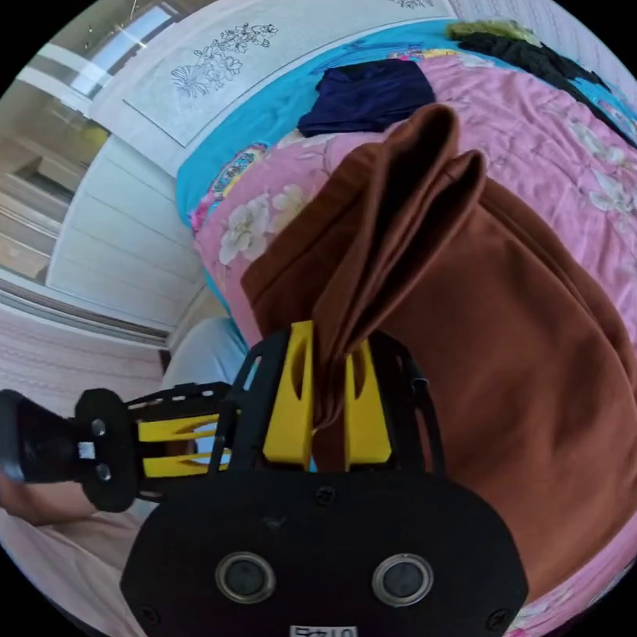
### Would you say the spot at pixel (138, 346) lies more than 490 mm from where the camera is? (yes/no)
Yes

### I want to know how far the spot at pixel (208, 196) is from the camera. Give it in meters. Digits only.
0.437

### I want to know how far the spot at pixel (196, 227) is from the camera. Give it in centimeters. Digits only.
45.8

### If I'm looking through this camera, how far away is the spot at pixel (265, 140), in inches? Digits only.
15.8

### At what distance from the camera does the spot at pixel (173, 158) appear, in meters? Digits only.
0.559

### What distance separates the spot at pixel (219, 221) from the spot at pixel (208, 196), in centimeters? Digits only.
15.7

